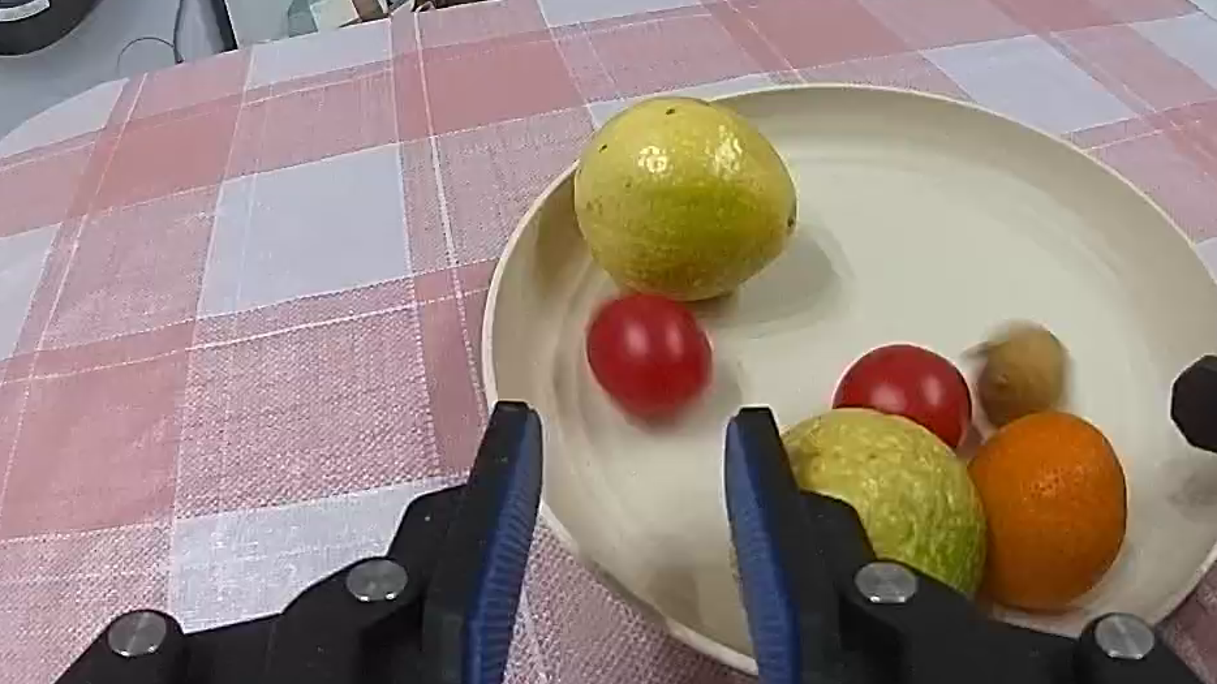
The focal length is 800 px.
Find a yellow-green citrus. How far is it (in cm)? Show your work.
Pixel: (684, 199)
Opposite edges: (604, 123), (755, 274)
Size in pixels = sqrt((755 - 604)^2 + (274 - 123)^2) = 214 px
Physical size: about 5.3 cm
Depth = focal length * physical size / size in pixels = 800 * 5.3 / 214 = 19.8 cm
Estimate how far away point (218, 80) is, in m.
0.341
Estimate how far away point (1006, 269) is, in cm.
22.2
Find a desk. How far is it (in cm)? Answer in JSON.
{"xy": [160, 239], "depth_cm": 25.1}
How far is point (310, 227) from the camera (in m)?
0.254
